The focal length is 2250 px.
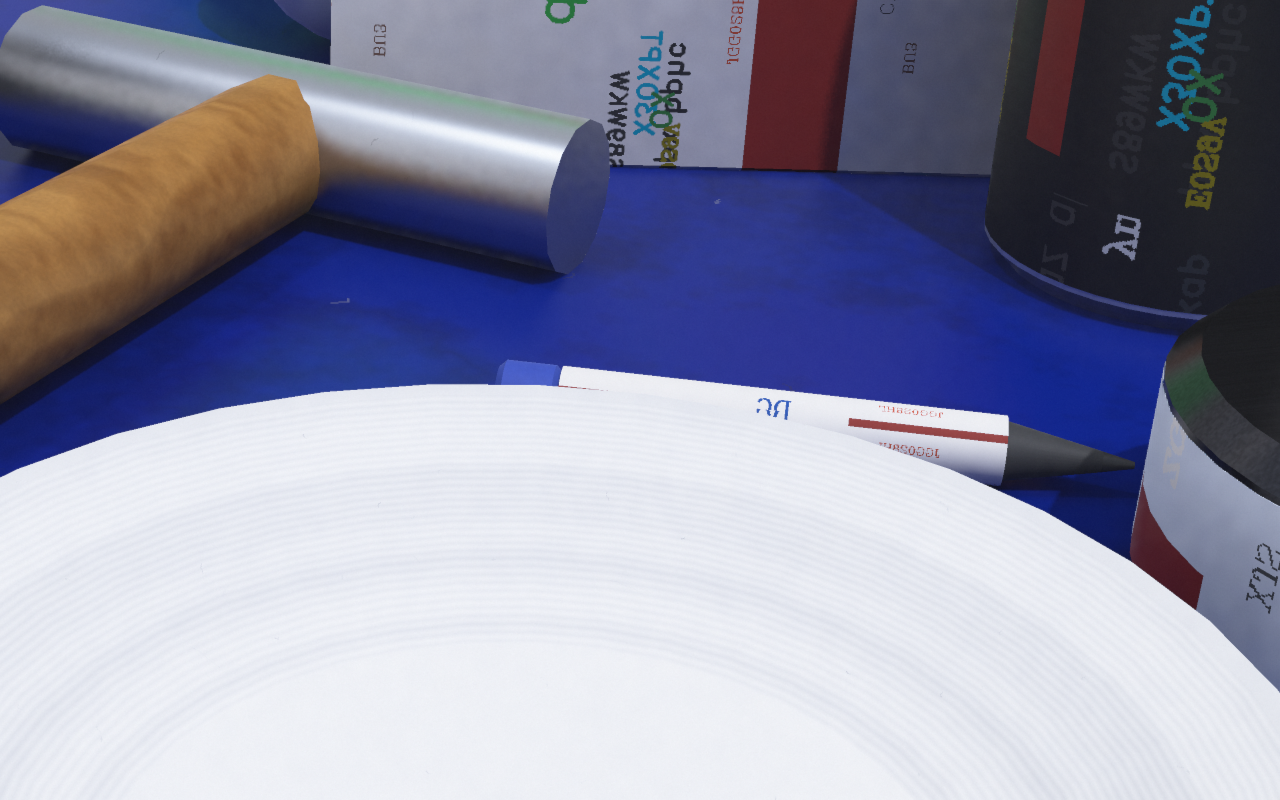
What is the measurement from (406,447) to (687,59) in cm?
16.0

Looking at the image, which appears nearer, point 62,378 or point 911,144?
point 62,378

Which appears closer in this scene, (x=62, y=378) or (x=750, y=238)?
(x=62, y=378)

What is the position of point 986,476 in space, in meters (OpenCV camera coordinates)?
(0.050, 0.011, 0.324)

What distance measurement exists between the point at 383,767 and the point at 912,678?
2.47 inches

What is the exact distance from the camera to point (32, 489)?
0.26 metres

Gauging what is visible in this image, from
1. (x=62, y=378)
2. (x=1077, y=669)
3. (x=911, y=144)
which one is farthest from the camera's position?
(x=911, y=144)

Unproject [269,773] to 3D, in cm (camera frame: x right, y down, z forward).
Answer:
(-4.1, 4.1, 24.7)

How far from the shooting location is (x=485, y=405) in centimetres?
29.3

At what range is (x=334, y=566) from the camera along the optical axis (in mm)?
275

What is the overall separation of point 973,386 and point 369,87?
0.379 feet

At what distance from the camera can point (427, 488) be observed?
0.28 meters

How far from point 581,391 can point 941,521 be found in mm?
51

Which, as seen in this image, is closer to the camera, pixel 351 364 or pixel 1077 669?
pixel 1077 669

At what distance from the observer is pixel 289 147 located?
1.236ft

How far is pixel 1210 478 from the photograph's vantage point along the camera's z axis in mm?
274

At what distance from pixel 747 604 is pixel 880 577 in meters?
0.02

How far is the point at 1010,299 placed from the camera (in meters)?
0.39

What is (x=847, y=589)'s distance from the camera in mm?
275

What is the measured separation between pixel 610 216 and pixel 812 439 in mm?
131

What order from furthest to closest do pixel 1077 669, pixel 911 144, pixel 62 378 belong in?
pixel 911 144, pixel 62 378, pixel 1077 669

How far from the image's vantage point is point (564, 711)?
261mm

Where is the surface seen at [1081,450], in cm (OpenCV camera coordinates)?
(6.4, 0.7, 32.5)
